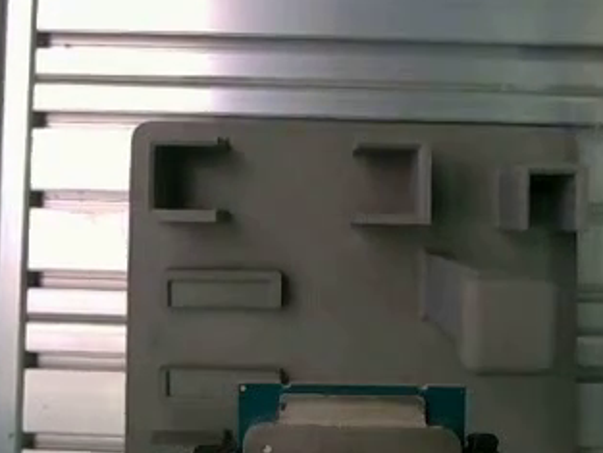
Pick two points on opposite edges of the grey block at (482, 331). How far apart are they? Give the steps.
Real size ≈ 3.2 cm
Edge pixels: (473, 371), (497, 270)
Size in the image = √((497 - 473)² + (371 - 270)²) = 104 px
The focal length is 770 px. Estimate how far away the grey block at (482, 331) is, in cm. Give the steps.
Distance = focal length × real size / size in the image = 770 × 3.2 / 104 = 23.7 cm
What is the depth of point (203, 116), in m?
0.38
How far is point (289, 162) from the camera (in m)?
0.37
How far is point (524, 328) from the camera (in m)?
0.23
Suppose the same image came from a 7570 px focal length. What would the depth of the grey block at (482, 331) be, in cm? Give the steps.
Distance = focal length × real size / size in the image = 7570 × 3.2 / 104 = 232.9 cm
